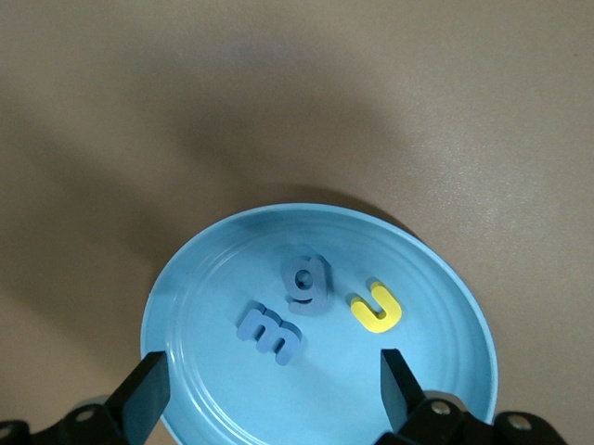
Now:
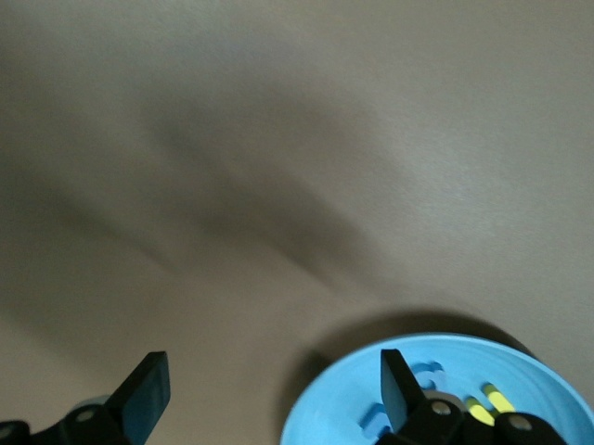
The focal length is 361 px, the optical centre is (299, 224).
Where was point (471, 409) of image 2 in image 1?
[351, 306]
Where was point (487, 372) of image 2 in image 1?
[372, 264]
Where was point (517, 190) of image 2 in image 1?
[402, 37]
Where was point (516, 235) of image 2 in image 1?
[403, 96]
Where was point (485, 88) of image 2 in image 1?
out of view
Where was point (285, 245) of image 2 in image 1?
[149, 111]
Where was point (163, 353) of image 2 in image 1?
on the gripper
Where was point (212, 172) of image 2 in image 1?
[67, 25]
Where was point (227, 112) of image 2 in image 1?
out of view
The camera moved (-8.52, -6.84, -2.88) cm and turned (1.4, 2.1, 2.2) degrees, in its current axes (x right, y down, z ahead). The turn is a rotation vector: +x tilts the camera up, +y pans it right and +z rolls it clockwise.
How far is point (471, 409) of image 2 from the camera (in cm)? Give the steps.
Same point in image 1: (351, 306)
Lens distortion: small
Corrected for the turn = (351, 306) rotated by (-1.4, -2.1, -2.2) degrees = (341, 313)
Parallax in x = 341 − 471 = -130 px
Pixels from centre = 341 − 299 = 42 px
Depth = (focal length × move right − pixels from centre × move ahead) ÷ parallax = (361 × (-8.52) − 42 × (-2.88)) ÷ (-130) = (-3075.72 − (-120.96)) ÷ (-130) = -2954.76 ÷ (-130) = 22.7 cm
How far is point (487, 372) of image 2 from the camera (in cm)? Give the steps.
Same point in image 1: (372, 264)
Lens distortion: small
Corrected for the turn = (372, 264) rotated by (-1.4, -2.1, -2.2) degrees = (360, 270)
Parallax in x = 360 − 487 = -127 px
Pixels from centre = 360 − 299 = 61 px
Depth = (focal length × move right − pixels from centre × move ahead) ÷ parallax = (361 × (-8.52) − 61 × (-2.88)) ÷ (-127) = (-3075.72 − (-175.68)) ÷ (-127) = -2900.04 ÷ (-127) = 22.8 cm
